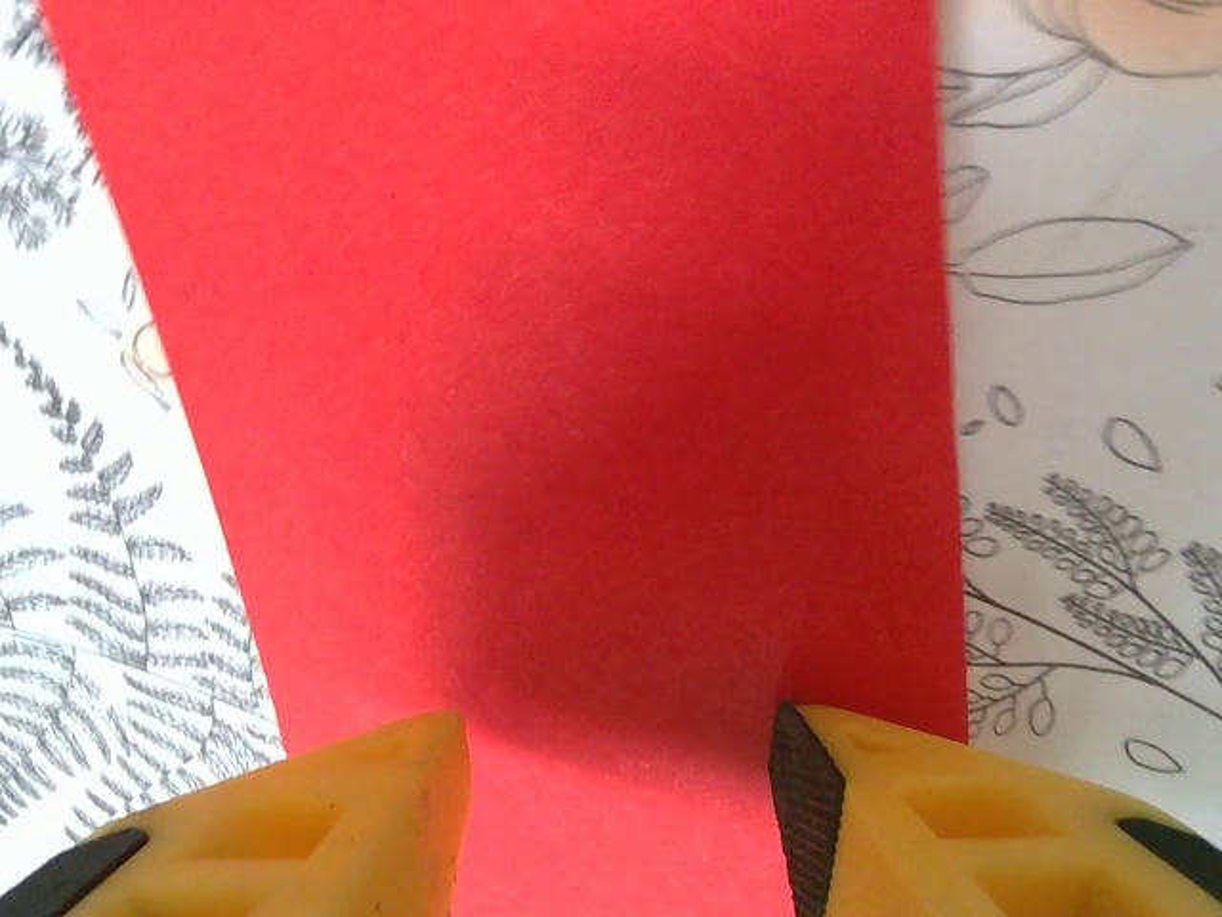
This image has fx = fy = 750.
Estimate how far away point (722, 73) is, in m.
0.08
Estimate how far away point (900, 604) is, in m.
0.09
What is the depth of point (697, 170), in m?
0.08
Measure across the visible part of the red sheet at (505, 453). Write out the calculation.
Actual size ~ 9.5 cm
Edge pixels: (206, 466), (949, 435)
Apparent size = sqrt((949 - 206)**2 + (466 - 435)**2) = 744 px
